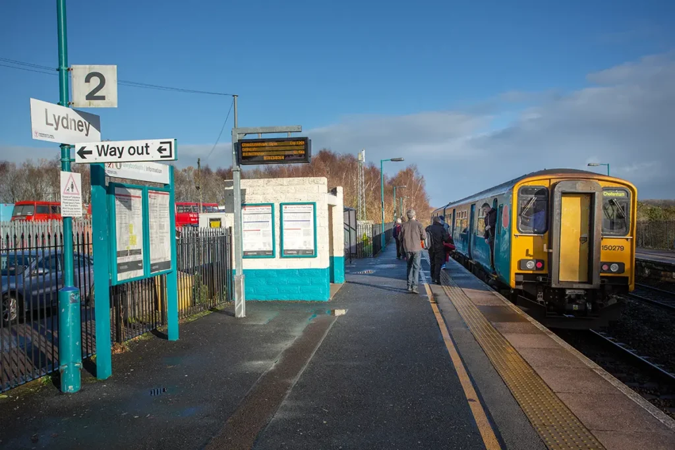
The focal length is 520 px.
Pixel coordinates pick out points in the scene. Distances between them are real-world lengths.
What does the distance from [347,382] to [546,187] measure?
269 inches

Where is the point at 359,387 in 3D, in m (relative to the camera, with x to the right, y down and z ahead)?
(0.24, 1.79, 5.77)

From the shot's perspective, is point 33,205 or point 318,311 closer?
point 318,311

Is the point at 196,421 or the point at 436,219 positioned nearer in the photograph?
the point at 196,421

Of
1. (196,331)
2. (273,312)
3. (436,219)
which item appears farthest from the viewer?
(436,219)

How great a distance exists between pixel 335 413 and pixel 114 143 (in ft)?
12.3

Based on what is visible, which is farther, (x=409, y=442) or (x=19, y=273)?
(x=19, y=273)

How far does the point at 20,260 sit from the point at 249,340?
4.81 metres

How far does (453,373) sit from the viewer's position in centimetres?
622

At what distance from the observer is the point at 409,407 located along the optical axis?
512cm

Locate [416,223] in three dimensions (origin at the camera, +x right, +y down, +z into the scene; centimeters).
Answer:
(192, -3, 1278)

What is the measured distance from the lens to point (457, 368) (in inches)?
254

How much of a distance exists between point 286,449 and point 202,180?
76.3 meters

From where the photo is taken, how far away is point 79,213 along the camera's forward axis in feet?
18.6

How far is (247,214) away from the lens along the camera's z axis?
457 inches

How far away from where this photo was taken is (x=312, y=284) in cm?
1162

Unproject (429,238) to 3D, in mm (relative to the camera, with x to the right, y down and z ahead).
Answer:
(2722, 410, 15516)

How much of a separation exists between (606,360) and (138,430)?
8.09 metres

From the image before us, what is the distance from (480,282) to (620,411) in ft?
34.2

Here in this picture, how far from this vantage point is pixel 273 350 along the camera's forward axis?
7.38 meters

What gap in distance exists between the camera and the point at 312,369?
6457 millimetres

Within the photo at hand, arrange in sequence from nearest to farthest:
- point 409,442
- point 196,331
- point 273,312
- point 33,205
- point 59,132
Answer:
point 409,442, point 59,132, point 196,331, point 273,312, point 33,205

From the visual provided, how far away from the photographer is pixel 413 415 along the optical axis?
16.1 feet
